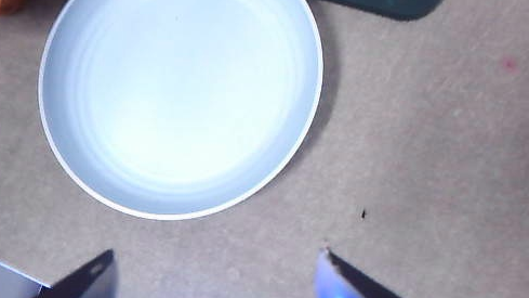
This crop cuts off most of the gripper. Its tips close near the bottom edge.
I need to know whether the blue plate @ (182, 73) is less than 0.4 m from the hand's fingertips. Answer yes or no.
yes
